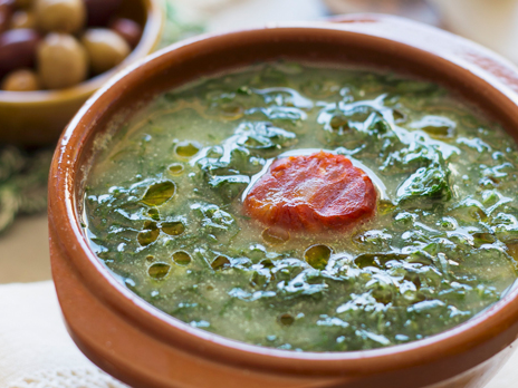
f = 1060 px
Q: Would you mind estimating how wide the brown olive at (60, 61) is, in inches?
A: 0.8 inches
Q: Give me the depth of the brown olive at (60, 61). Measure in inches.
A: 17.2 inches
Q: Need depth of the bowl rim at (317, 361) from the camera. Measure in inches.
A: 10.1 inches
